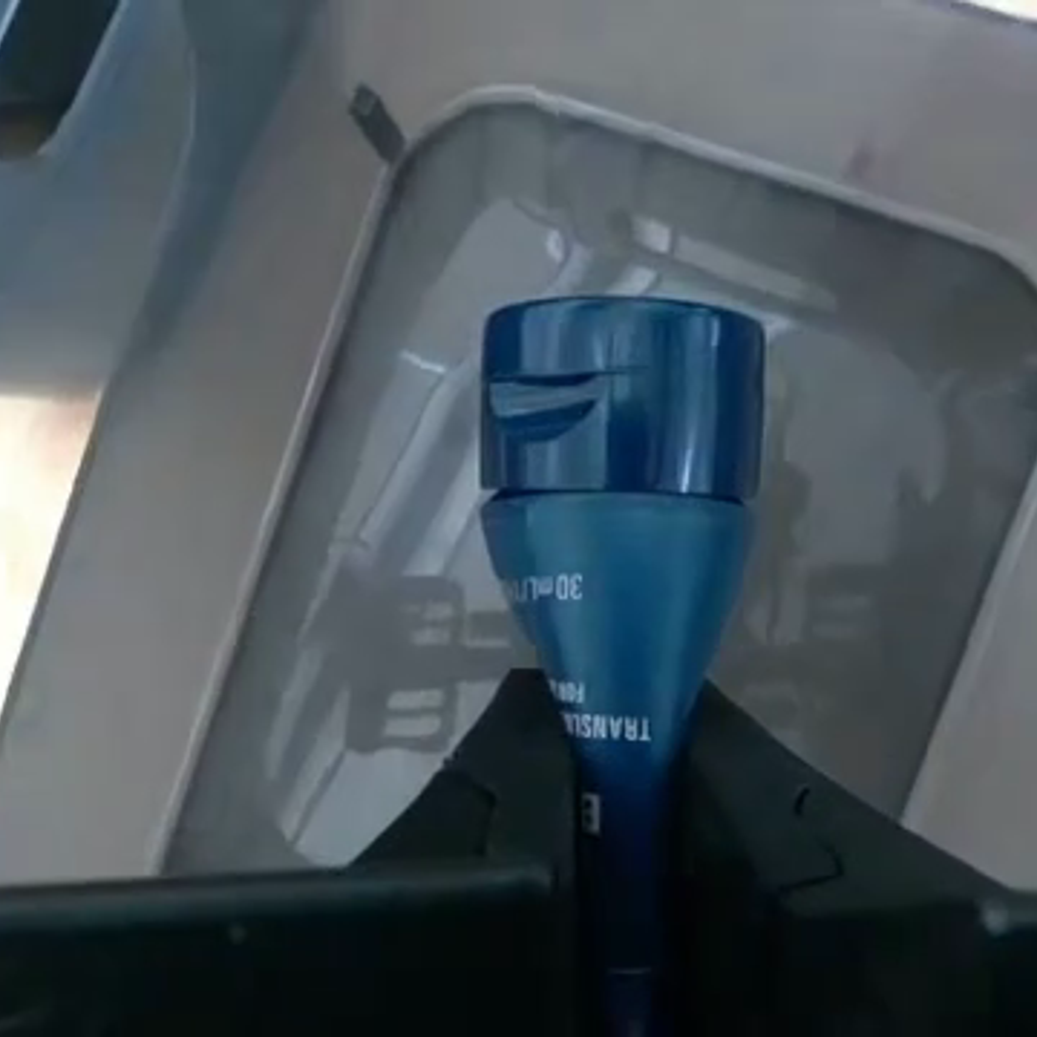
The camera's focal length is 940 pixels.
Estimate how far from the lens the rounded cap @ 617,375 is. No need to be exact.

85 mm

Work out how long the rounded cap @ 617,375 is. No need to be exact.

27 mm

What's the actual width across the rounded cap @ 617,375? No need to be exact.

18 mm

